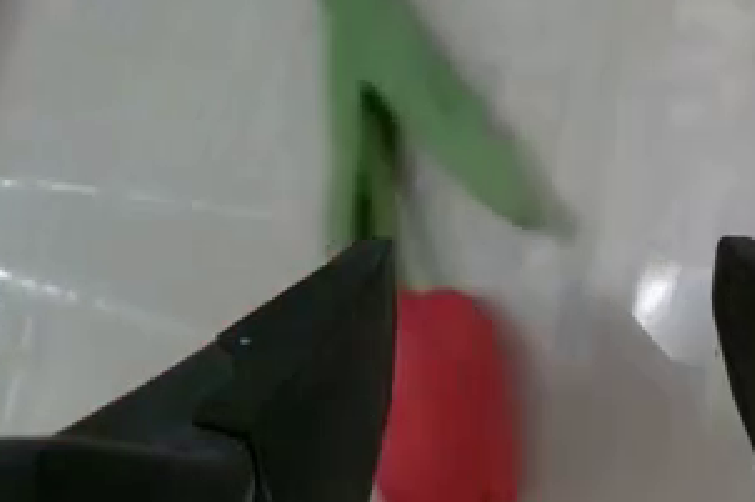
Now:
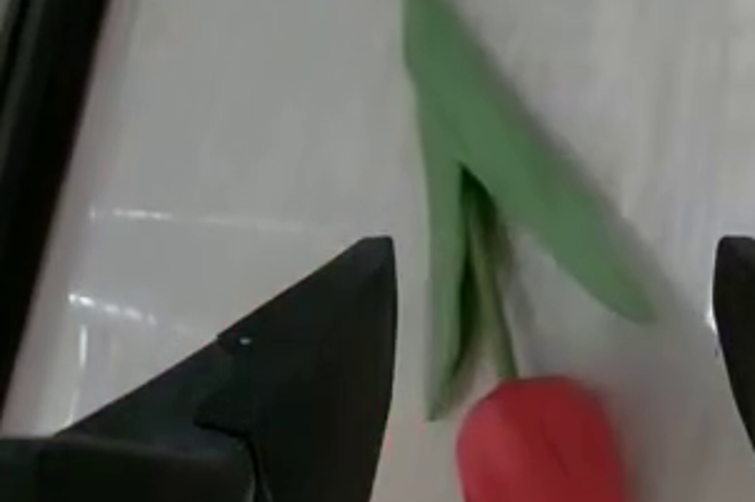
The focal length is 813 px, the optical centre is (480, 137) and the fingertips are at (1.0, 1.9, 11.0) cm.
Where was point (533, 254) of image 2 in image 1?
[432, 173]
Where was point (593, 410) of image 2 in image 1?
[484, 320]
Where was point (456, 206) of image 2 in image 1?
[357, 126]
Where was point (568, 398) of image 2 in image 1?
[461, 309]
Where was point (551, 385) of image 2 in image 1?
[444, 298]
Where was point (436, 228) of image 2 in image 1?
[335, 152]
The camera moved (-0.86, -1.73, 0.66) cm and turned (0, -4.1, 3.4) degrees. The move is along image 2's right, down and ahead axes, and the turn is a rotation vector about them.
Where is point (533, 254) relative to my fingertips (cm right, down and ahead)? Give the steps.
In image 1: (432, 173)
Lens distortion: small
With the camera's turn undone = (432, 173) rotated by (0, 4.1, -3.4) degrees = (492, 174)
Parallax in y = 174 - 254 = -80 px
Pixels from centre = 174 - 137 = 37 px
Depth = (focal length * move down - pixels from centre * move ahead) / parallax = (813 * (-1.73) - 37 * 0.66) / (-80) = (-1406.49 - 24.42) / (-80) = -1430.91 / (-80) = 17.9 cm
Right of the camera = (x - centre x) * depth / focal length = (533 - 480) * 17.9 / 813 = 1.2 cm
Down from the camera = (y - centre y) * depth / focal length = (254 - 137) * 17.9 / 813 = 2.6 cm
Offset = (right, down, depth) - fingertips = (1.2, 2.6, 17.9) - (1.0, 1.9, 11.0) = (0.2, 0.7, 6.9) cm
Is that point where the fingertips would close? no
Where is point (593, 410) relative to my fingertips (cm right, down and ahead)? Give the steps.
In image 1: (484, 320)
Lens distortion: small
With the camera's turn undone = (484, 320) rotated by (0, 4.1, -3.4) degrees = (553, 318)
Parallax in y = 318 - 410 = -92 px
Pixels from centre = 318 - 137 = 181 px
Depth = (focal length * move down - pixels from centre * move ahead) / parallax = (813 * (-1.73) - 181 * 0.66) / (-92) = (-1406.49 - 119.46) / (-92) = -1525.95 / (-92) = 16.6 cm
Right of the camera = (x - centre x) * depth / focal length = (593 - 480) * 16.6 / 813 = 2.3 cm
Down from the camera = (y - centre y) * depth / focal length = (410 - 137) * 16.6 / 813 = 5.6 cm
Offset = (right, down, depth) - fingertips = (2.3, 5.6, 16.6) - (1.0, 1.9, 11.0) = (1.3, 3.7, 5.6) cm
Is that point where the fingertips would close? no
